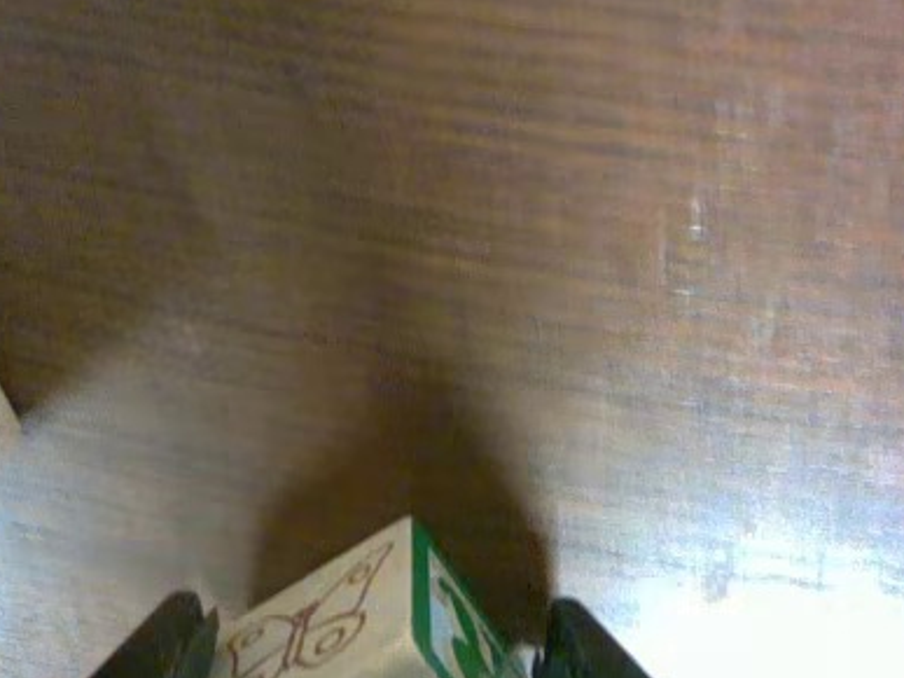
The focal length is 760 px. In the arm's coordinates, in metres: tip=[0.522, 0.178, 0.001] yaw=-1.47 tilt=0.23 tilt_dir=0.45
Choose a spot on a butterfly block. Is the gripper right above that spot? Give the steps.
Butterfly block: pixel (335, 630)
Where the gripper would land: (370, 638)
Offset right in the picture ~ -0.002 m
Offset up in the picture ~ 0.008 m
Picture right, in the arm's axes = (cos(yaw), sin(yaw)) = (cos(-1.47), sin(-1.47)) = (0.101, -0.995)
Picture up, in the arm's axes = (-sin(yaw), cos(yaw)) = (0.995, 0.101)
Move = offset right * picture right + offset up * picture up = -0.002 * (0.101, -0.995) + 0.008 * (0.995, 0.101) = (0.008, 0.003) m
Target = tip + move = (0.522, 0.178) + (0.008, 0.003) = (0.530, 0.181) m
Distance to move = sqrt(0.008**2 + 0.003**2) = 0.009 m
Lined up (within 0.02 m)? 0.009 < 0.02, so yes
